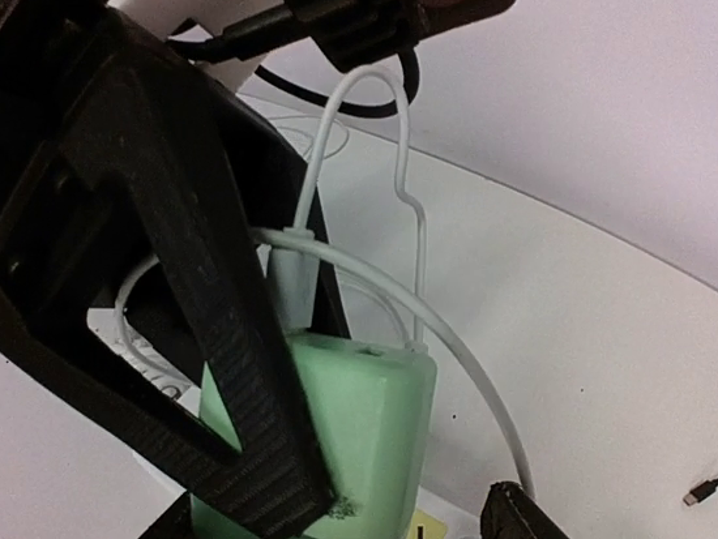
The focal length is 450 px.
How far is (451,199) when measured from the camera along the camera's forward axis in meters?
0.425

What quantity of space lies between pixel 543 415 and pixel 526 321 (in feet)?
0.255

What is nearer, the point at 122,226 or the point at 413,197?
the point at 122,226

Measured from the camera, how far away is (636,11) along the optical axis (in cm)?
27.5

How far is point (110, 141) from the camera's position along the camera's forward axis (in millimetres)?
62

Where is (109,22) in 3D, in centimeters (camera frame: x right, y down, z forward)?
(-4.2, -4.3, 6.1)

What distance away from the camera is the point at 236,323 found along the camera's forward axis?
0.206 feet

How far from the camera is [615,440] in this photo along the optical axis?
237 mm

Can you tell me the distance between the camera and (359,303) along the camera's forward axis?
1.080 ft

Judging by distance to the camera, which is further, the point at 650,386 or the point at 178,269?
the point at 650,386

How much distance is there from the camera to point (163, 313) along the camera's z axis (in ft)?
0.346

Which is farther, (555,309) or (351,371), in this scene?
(555,309)

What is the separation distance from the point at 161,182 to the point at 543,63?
40.0cm

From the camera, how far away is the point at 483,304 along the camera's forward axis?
0.325 m

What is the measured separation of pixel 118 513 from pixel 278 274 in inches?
8.96

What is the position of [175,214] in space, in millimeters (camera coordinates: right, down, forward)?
(-27, -8, 62)

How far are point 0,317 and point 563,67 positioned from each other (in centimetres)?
42.7
